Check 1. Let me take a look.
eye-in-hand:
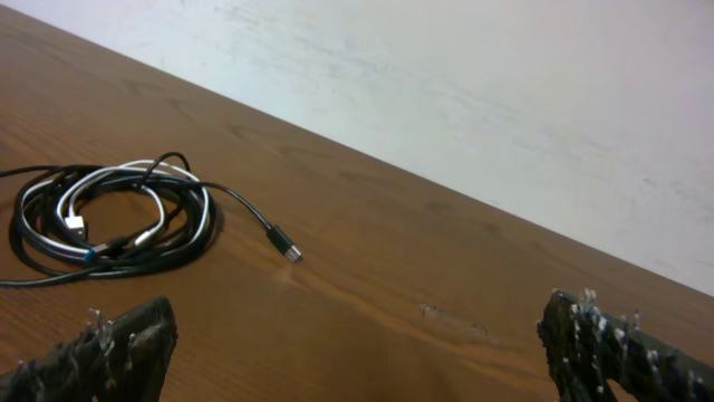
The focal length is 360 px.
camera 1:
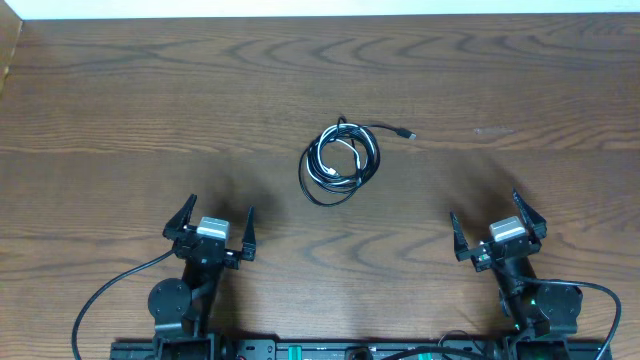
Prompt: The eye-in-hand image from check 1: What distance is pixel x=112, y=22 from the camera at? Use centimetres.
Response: 67.0

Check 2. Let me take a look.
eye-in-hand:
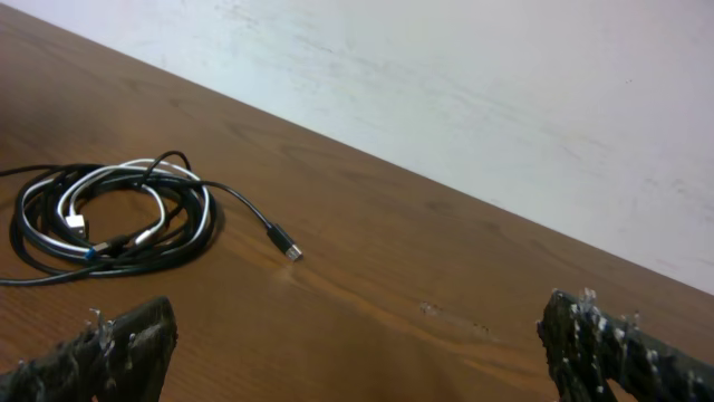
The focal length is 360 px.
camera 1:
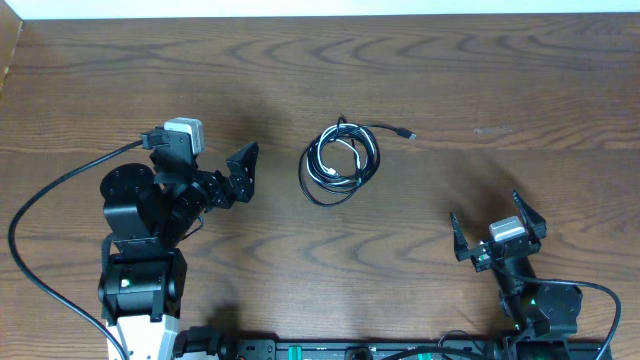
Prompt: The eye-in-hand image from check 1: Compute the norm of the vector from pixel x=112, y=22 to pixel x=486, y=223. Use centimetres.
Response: 75.9

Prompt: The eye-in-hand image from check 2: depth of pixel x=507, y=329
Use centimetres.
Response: 36.1

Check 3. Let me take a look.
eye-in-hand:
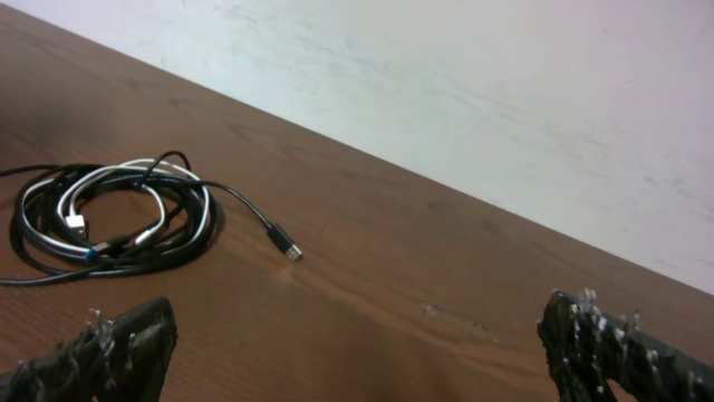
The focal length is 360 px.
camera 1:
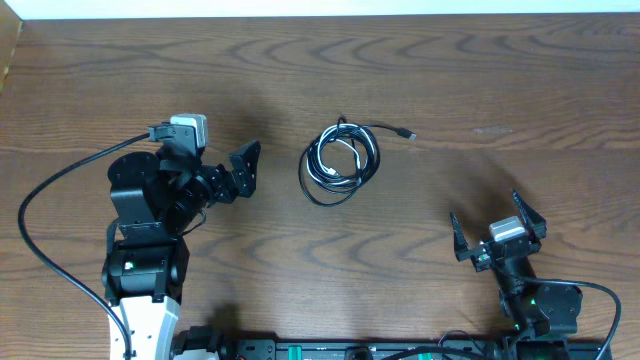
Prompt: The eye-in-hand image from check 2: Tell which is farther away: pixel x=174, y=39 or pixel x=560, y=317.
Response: pixel x=174, y=39

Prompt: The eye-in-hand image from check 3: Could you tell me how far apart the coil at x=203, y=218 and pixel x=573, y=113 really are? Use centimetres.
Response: 51.2

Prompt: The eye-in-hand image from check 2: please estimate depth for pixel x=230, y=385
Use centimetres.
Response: 24.0

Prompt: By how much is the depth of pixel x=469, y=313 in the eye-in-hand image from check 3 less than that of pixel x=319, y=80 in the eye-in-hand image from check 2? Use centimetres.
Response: 23.9

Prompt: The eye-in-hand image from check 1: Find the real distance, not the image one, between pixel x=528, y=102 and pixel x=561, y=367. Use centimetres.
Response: 52.1

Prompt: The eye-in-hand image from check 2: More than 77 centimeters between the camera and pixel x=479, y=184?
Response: No

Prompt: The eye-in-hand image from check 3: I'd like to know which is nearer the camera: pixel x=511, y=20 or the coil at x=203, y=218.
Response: coil at x=203, y=218

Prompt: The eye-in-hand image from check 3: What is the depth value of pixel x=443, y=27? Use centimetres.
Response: 52.0

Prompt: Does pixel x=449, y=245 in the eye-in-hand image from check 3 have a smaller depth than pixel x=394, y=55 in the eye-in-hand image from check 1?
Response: Yes

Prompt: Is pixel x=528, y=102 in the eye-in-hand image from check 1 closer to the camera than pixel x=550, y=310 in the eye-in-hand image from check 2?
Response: No

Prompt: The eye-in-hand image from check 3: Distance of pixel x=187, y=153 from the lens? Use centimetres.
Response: 46.3

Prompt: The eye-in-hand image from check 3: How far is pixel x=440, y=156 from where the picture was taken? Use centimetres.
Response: 60.0

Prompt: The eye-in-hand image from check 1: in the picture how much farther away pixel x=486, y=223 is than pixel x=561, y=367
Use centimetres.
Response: 46.1

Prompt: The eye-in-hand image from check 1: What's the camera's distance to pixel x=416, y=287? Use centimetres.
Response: 37.7

